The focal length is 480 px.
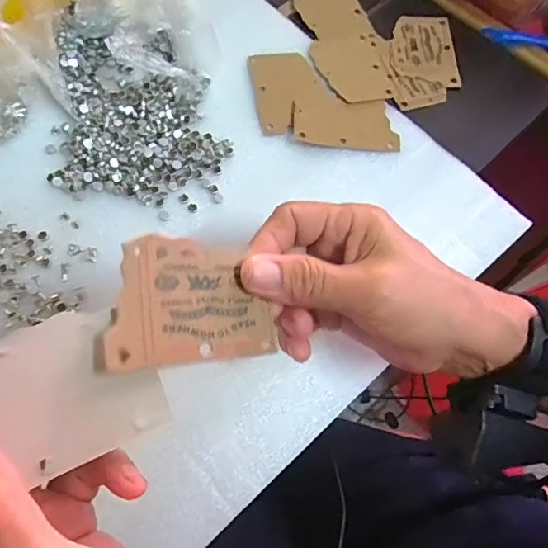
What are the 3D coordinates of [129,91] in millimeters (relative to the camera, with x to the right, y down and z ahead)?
(-109, -138, 365)

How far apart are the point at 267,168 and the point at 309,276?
0.15 m

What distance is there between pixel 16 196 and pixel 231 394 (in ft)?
0.65

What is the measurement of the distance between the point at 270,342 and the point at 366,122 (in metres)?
0.22

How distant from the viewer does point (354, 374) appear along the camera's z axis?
11.51 inches

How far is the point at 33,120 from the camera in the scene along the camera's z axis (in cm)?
35.2

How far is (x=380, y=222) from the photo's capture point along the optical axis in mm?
238

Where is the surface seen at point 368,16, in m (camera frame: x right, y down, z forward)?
(0.083, -0.226, 0.425)

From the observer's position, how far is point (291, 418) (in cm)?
28.3

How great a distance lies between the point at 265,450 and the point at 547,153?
1.438 ft

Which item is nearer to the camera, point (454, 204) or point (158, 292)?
point (158, 292)

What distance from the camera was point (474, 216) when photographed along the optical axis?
1.116 feet

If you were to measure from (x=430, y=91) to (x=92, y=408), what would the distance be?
348 mm

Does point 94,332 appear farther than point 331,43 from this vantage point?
No

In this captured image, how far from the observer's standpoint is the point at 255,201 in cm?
33.7

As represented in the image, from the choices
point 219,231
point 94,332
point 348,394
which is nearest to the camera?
point 94,332

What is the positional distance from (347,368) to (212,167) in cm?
16.7

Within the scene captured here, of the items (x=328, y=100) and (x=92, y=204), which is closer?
(x=92, y=204)

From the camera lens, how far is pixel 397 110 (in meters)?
0.38

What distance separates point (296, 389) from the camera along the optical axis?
28.8 cm

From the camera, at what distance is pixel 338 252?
246 mm

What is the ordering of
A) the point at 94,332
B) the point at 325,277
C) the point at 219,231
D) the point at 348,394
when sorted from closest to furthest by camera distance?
the point at 94,332, the point at 325,277, the point at 348,394, the point at 219,231

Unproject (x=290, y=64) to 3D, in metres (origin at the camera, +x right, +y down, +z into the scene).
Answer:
(0.013, -0.166, 0.384)
